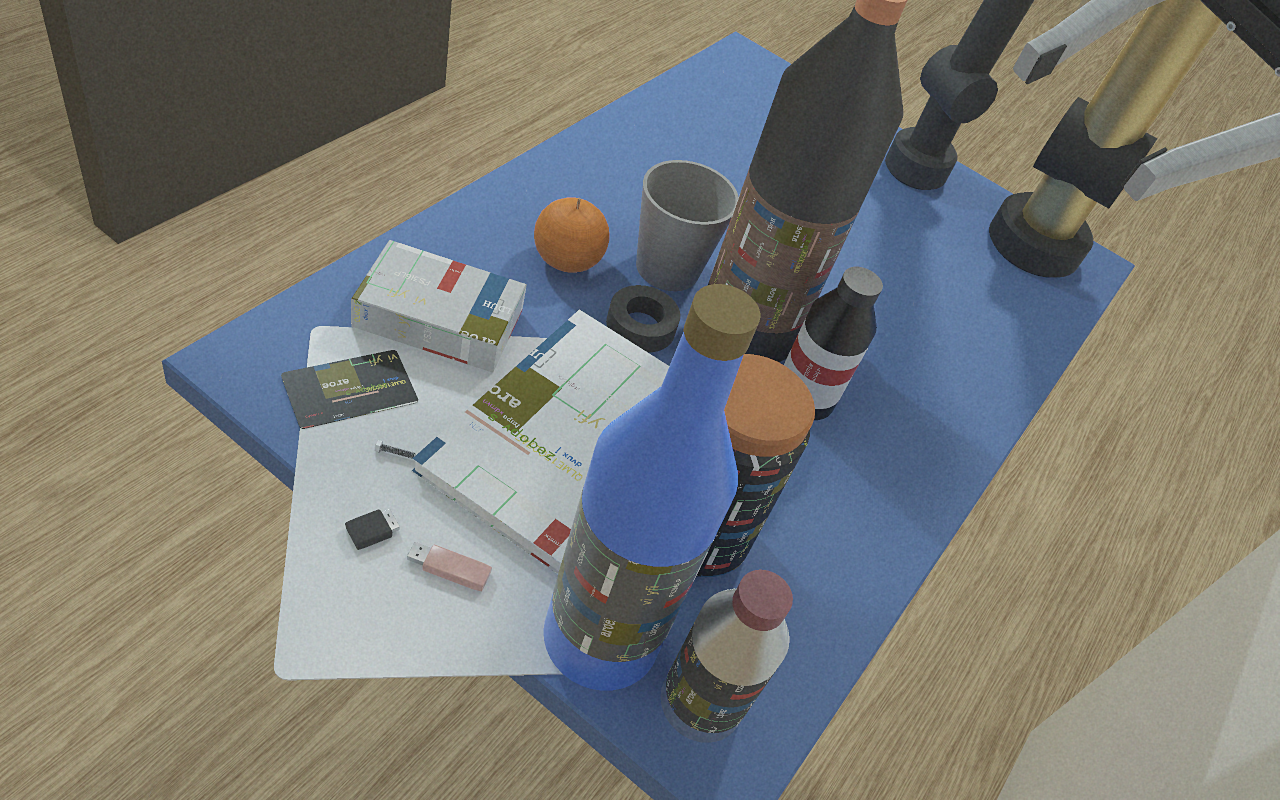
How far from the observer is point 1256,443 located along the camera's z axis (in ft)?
6.873

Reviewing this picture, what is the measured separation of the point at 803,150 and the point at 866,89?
0.057 m

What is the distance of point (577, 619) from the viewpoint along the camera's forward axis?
1.955 ft

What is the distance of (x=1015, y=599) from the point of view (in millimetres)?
1714

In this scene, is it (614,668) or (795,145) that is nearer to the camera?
(614,668)

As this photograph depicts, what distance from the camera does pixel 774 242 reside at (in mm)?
761

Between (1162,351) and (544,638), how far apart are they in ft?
6.505

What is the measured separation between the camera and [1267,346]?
7.597 feet

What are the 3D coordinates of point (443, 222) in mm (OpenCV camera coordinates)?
(-169, -153, 891)

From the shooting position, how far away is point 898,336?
0.919m

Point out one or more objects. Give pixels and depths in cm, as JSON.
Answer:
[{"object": "bottle", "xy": [728, 657], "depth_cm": 56.4}, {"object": "plug", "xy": [451, 565], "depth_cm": 66.9}]

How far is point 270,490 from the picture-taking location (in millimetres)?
1554

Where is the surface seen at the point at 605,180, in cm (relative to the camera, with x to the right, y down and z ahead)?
(-3.3, -20.7, 97.5)

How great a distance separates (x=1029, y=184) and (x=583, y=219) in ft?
6.593

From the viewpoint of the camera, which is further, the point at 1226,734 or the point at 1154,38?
the point at 1226,734

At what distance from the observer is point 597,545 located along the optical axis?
54.0 centimetres

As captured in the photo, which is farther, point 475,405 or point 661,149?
point 661,149
